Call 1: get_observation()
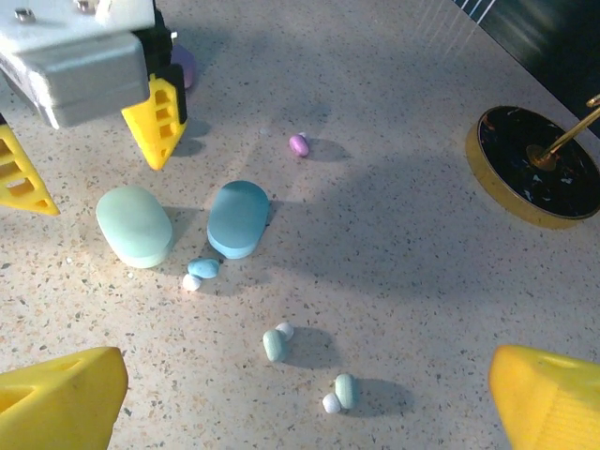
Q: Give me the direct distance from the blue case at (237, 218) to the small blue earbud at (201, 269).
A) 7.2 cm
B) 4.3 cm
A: B)
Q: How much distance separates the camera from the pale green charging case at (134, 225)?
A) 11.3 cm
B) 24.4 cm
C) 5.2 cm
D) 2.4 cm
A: B)
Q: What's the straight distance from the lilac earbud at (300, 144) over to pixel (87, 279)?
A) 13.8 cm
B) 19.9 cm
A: B)
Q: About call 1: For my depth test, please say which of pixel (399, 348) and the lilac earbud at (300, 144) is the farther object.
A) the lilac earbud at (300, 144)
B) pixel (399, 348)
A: A)
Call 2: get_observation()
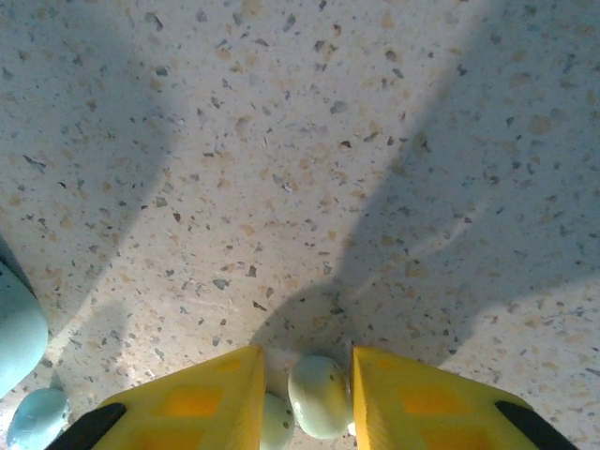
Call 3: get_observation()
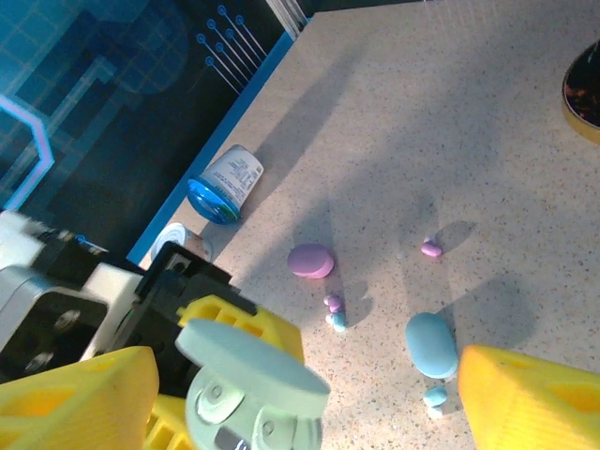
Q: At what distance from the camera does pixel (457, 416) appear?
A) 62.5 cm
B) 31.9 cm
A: B)
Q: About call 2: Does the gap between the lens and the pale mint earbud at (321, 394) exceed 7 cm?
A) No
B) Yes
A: B)
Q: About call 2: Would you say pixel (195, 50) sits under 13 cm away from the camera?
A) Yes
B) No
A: A)
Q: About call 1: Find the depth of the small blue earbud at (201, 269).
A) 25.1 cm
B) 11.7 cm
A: A)
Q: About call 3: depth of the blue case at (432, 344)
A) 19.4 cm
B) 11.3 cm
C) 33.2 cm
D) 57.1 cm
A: C)
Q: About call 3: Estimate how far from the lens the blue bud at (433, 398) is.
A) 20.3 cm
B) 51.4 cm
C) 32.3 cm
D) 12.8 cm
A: C)
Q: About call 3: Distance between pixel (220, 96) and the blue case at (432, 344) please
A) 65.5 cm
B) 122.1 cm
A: A)
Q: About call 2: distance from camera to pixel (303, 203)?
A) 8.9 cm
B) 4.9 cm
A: A)
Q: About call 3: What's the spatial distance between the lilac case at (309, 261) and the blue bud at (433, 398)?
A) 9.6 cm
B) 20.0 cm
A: B)
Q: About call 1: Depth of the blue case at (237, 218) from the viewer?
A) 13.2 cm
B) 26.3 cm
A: B)
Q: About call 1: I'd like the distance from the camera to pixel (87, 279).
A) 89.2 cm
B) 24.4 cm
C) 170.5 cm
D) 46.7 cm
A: B)
